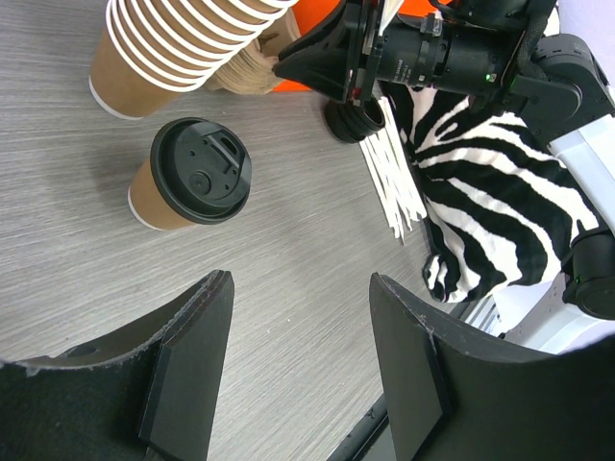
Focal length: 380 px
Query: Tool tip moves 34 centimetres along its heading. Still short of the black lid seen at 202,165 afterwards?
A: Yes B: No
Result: B
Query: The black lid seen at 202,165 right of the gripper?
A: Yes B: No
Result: B
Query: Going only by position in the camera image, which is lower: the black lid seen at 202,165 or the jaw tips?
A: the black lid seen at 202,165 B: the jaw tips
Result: B
